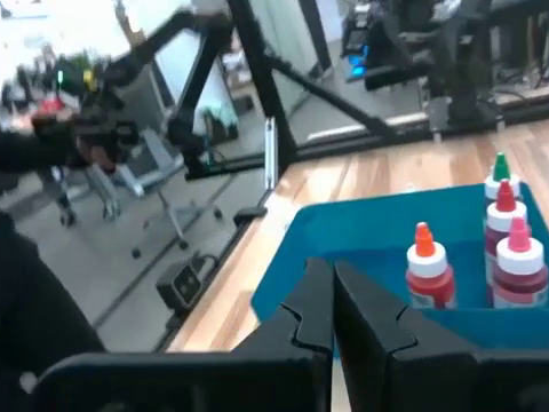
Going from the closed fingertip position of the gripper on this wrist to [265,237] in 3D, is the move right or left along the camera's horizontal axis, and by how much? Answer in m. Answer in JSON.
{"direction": "left", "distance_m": 0.029}

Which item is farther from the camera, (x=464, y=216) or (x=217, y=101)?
(x=217, y=101)

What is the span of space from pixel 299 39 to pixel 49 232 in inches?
145.59

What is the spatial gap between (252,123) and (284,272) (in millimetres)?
4606

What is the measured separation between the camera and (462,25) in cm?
49.5

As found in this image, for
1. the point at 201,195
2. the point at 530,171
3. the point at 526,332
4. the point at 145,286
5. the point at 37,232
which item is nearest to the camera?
the point at 526,332

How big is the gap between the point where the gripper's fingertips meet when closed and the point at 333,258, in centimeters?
37.2

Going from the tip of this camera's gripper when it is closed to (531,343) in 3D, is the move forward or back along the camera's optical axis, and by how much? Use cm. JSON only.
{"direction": "forward", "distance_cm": 14.3}

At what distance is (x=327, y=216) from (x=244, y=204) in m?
2.43

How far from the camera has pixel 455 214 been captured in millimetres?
407

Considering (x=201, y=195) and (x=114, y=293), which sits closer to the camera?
(x=114, y=293)

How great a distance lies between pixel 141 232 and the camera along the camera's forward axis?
2.99 metres

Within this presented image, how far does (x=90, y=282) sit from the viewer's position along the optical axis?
2542 mm

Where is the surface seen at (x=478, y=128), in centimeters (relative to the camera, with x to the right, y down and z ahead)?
(37.3, -14.1, 65.6)

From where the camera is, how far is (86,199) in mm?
4278

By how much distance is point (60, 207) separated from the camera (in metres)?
3.77

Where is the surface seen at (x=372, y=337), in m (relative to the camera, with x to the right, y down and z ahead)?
(0.018, 0.023, 0.065)

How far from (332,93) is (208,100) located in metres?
3.81

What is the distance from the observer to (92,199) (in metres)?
4.22

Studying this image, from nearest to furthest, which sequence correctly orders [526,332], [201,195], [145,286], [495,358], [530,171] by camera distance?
[495,358] < [526,332] < [530,171] < [145,286] < [201,195]

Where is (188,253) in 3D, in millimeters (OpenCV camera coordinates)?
(-557, 309, 2448)

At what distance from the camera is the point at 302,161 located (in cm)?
81.6

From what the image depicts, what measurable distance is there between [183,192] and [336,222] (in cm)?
317.3

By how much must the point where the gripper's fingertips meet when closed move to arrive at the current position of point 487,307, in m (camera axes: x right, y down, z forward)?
(0.180, 0.074, 0.222)

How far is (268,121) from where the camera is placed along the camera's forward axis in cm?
78.2

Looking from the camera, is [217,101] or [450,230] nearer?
[450,230]

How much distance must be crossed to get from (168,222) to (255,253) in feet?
8.43
